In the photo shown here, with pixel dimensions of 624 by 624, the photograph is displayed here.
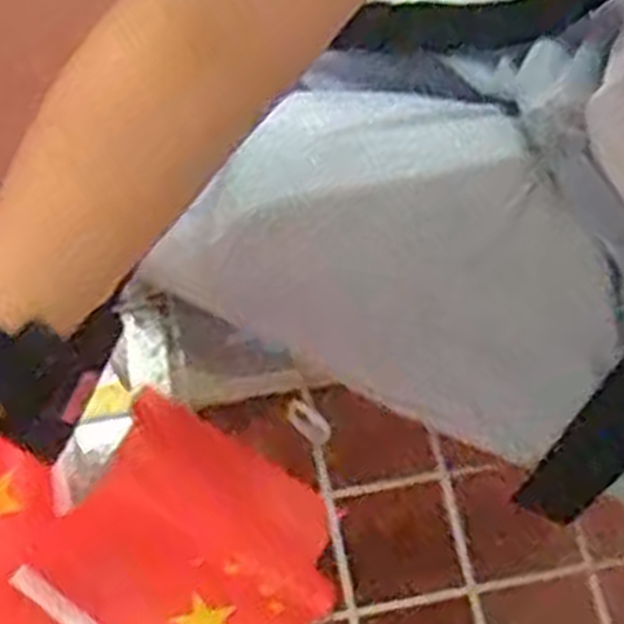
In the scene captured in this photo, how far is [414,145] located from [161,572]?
259 millimetres

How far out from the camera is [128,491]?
0.574 m

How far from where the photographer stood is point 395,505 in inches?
23.30

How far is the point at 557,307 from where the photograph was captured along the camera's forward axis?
0.506 m

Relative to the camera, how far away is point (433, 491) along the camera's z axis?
59.4cm

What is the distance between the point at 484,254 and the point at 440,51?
0.126m

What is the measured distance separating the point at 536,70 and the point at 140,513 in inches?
12.04

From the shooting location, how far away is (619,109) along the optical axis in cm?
49.9

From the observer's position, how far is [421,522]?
0.588 metres

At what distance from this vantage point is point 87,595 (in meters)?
0.554

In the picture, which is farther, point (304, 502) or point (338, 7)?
point (304, 502)

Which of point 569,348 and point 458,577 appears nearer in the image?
point 569,348

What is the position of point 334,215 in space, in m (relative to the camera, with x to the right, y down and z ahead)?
(0.011, -0.049, 0.550)

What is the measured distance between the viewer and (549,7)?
565 mm

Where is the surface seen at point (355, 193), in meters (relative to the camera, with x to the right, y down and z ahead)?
(0.022, -0.060, 0.550)

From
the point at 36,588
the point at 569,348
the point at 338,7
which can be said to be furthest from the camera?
the point at 36,588

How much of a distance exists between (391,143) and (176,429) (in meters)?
0.192

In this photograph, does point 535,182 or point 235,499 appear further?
point 235,499

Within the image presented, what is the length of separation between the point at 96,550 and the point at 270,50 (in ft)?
0.986

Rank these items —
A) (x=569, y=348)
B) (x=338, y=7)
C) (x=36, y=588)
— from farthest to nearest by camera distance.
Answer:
(x=36, y=588), (x=569, y=348), (x=338, y=7)

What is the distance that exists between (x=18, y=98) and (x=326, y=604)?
2.691 ft

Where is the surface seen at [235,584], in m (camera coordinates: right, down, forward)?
(-0.040, 0.144, 0.567)

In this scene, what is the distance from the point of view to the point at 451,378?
53.3cm
